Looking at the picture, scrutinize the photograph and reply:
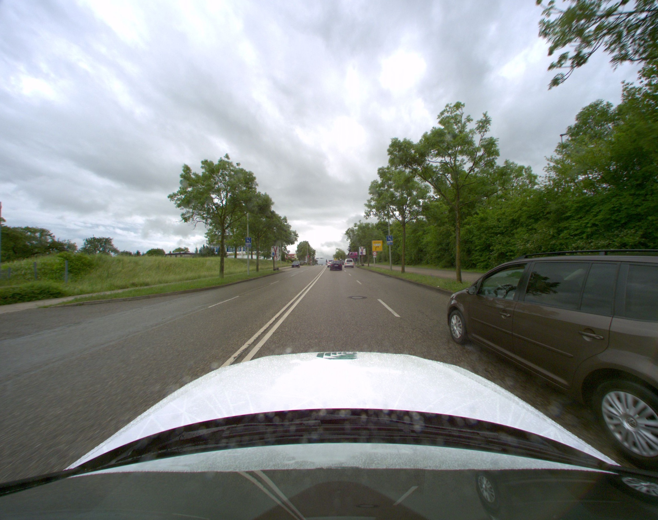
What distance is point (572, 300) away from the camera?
255cm

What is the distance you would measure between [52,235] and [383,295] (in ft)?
208

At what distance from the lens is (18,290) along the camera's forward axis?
1056cm

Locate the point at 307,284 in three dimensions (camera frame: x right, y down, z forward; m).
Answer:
(-1.66, 1.62, 15.70)

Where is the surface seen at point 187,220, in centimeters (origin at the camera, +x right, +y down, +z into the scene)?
(-1231, -319, 2082)

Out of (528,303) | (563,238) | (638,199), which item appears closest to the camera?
(528,303)

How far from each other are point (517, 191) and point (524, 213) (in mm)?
5287

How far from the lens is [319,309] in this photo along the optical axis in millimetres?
7659

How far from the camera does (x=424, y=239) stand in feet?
119

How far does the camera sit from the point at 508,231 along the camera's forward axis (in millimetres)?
19201

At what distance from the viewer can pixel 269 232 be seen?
33.7 meters

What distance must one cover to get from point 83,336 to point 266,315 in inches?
162

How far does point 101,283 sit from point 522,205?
98.8 ft

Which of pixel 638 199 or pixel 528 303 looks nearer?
pixel 528 303

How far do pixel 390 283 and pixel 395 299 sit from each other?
240 inches

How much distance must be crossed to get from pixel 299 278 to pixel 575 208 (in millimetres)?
18714

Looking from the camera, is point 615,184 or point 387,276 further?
point 387,276

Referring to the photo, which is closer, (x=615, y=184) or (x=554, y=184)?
(x=615, y=184)

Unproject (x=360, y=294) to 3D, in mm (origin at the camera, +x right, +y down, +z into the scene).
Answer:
(1165, 1531, 10545)

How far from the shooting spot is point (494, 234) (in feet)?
64.9

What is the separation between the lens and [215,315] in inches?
285

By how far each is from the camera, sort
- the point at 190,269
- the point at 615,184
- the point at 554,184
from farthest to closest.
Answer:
the point at 190,269 > the point at 554,184 > the point at 615,184

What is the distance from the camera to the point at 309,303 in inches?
340
